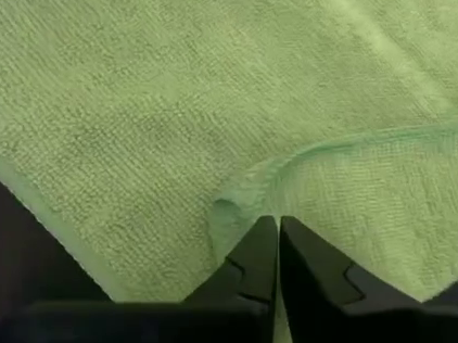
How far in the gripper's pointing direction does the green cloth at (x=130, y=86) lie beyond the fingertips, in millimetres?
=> That'd be 28 millimetres.
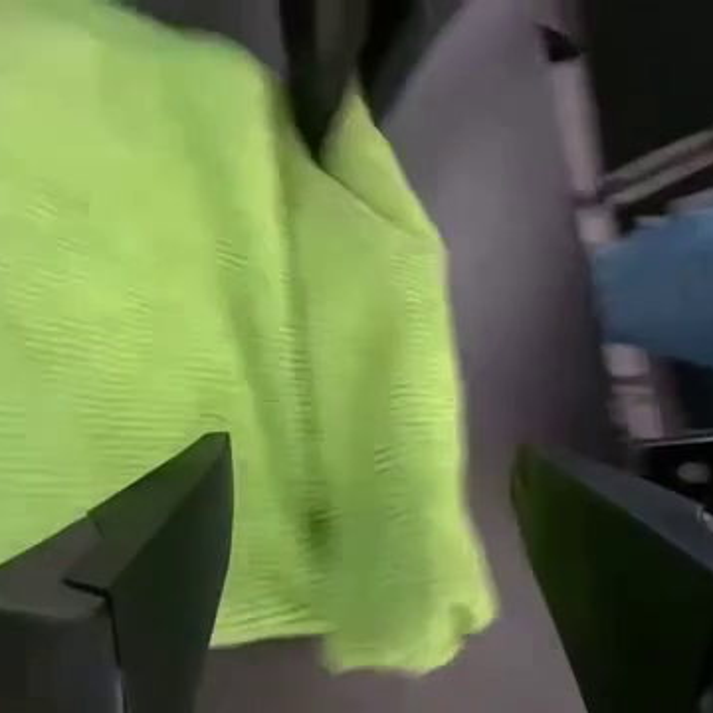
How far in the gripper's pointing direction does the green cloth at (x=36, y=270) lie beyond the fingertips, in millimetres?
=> That'd be 42 millimetres.
